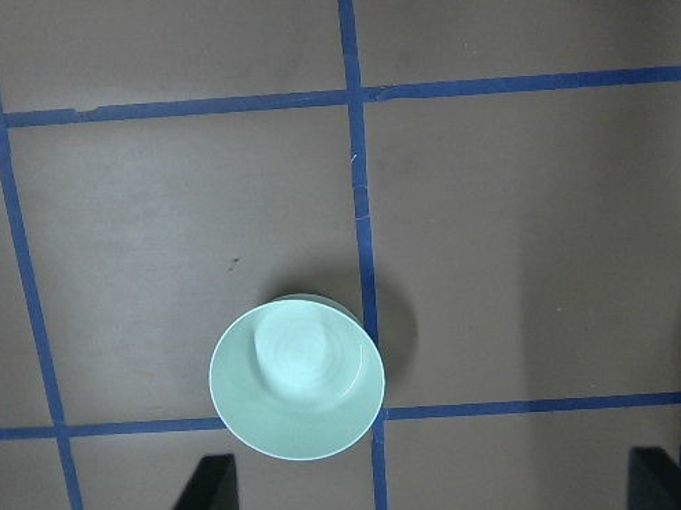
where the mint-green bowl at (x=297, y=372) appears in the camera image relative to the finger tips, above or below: above
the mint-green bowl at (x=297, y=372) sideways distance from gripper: 0.075 m to the left
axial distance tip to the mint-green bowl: 0.310 m
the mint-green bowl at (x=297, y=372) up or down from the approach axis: down
